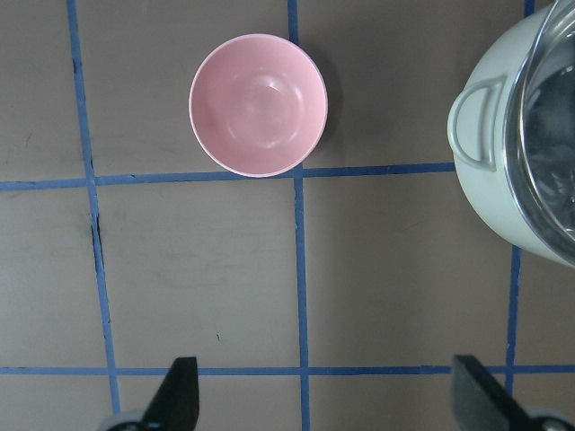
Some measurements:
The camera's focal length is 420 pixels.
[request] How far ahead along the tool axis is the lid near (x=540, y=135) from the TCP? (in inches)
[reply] 10.2 inches.
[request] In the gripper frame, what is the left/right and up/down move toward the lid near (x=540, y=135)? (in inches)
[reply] Right by 9.2 inches / up by 4.4 inches.
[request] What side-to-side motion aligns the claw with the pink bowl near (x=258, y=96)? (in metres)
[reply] Left by 0.046 metres.
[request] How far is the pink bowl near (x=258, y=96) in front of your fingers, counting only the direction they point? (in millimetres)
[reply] 299 millimetres.
